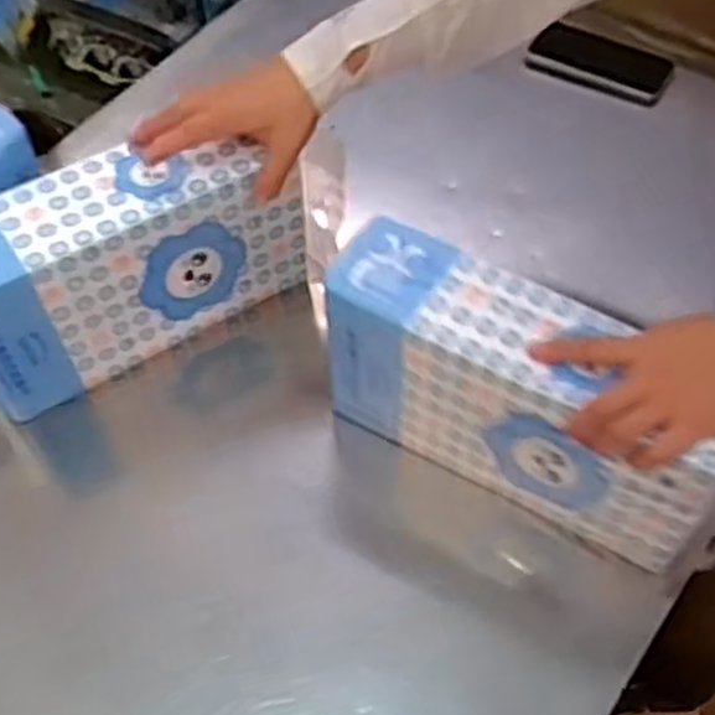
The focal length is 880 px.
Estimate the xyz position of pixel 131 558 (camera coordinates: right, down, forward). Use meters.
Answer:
(-0.250, 0.225, 0.959)

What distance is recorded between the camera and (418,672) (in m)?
0.662

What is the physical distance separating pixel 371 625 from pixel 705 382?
1.038 ft

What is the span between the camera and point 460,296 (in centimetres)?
67.2

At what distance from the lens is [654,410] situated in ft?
1.908

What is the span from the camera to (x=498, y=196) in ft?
3.107

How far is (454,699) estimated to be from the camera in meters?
0.644

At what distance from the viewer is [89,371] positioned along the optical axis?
80.7 centimetres

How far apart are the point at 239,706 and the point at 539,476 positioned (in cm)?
29.6

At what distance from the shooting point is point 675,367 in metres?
0.575

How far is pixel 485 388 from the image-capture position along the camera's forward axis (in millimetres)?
641

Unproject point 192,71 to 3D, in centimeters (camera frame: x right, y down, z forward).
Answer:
(-19.8, -33.8, 115.0)

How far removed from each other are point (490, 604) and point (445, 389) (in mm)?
293

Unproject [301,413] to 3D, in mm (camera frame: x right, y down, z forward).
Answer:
(-60, 64, 966)

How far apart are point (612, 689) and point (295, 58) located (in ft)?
1.838

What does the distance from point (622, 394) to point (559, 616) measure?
0.307 meters

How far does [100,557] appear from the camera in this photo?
3.130 ft

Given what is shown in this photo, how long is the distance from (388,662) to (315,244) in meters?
0.403
